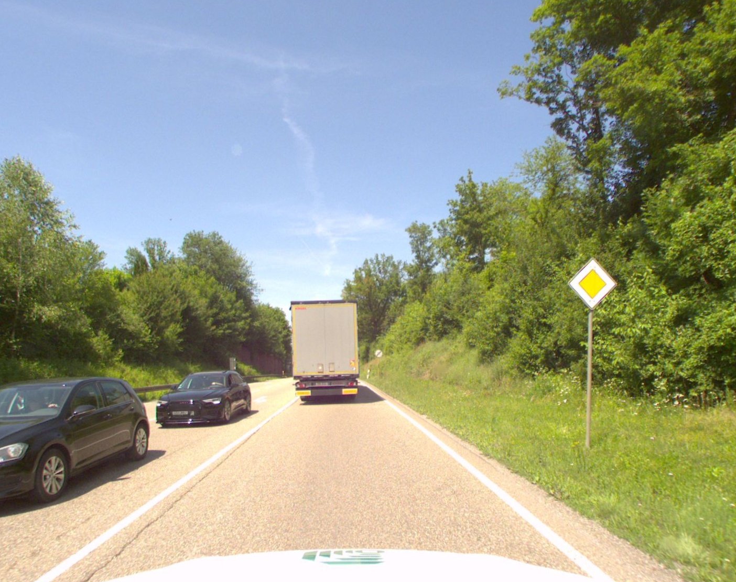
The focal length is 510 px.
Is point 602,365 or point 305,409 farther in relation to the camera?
point 305,409

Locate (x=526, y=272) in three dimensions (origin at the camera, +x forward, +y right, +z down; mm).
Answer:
(22203, 6596, -674)

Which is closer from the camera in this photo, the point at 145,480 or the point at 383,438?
the point at 145,480

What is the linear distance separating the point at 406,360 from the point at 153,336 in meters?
19.5

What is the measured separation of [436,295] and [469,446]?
2447 centimetres

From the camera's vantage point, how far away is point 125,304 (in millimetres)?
40129

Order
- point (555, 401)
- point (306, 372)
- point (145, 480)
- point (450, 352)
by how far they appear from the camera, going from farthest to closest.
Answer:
point (450, 352) > point (306, 372) > point (555, 401) > point (145, 480)

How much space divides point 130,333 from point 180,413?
85.3ft

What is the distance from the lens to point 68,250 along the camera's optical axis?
76.6ft

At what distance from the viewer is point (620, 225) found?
14.9 m

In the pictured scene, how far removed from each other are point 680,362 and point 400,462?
724 cm

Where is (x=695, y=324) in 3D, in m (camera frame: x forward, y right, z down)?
(10.73, 6.58, 0.73)

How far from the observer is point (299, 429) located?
11301 millimetres

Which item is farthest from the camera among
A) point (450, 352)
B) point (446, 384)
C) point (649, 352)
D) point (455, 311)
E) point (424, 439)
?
point (455, 311)

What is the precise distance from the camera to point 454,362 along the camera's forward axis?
85.2 ft

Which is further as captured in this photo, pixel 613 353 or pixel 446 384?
pixel 446 384

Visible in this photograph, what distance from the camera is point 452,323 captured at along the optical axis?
3156 cm

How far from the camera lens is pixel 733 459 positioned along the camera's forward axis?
21.4 ft

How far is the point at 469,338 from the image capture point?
2658cm

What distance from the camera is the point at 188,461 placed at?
7.58 m

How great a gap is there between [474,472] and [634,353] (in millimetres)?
7684

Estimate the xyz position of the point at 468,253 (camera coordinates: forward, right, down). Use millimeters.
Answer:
(40601, 7578, -2672)

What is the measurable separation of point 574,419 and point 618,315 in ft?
11.7
